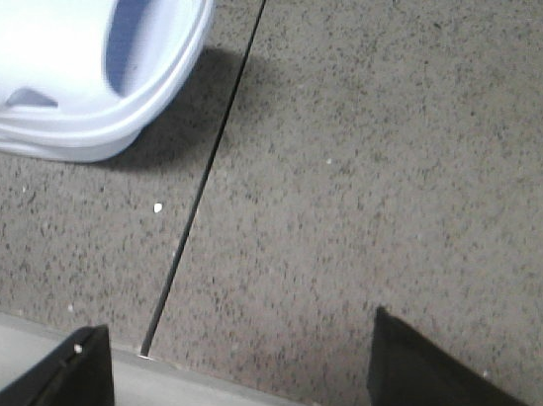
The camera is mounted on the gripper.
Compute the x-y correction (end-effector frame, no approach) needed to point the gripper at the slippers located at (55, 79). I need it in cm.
Left 9.3 cm, up 5.3 cm.

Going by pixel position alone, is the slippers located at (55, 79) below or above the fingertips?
Above.

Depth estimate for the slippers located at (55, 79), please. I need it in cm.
25.0 cm.

